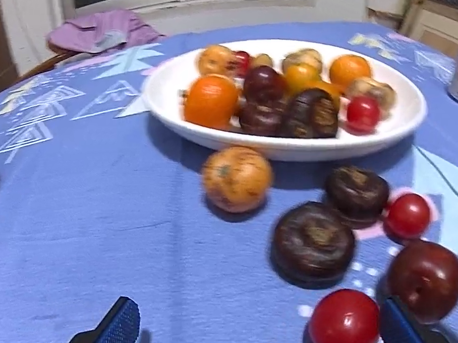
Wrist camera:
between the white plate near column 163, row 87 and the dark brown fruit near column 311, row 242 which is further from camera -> The white plate is more distant.
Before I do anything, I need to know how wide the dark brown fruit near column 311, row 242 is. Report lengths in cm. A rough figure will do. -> Probably around 4 cm.
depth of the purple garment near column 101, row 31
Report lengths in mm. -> 808 mm, roughly.
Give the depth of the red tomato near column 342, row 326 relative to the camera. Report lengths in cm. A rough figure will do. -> It's roughly 11 cm from the lens.
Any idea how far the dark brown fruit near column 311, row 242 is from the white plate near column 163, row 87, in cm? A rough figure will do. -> Roughly 21 cm.
